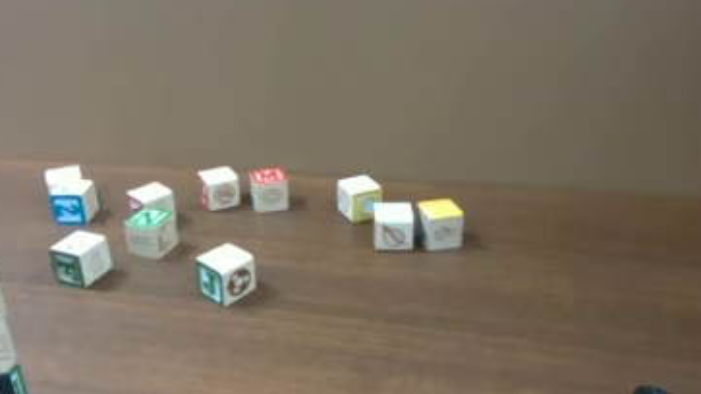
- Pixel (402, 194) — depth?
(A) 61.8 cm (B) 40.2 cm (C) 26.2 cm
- A
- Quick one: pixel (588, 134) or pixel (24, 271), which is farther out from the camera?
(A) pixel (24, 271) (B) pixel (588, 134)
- B
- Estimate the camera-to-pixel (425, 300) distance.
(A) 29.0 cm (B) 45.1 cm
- B
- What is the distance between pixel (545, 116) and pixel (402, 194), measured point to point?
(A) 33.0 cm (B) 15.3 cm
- B
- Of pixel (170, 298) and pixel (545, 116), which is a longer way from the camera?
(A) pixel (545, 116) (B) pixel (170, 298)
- A
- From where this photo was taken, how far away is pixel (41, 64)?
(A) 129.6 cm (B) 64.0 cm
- B
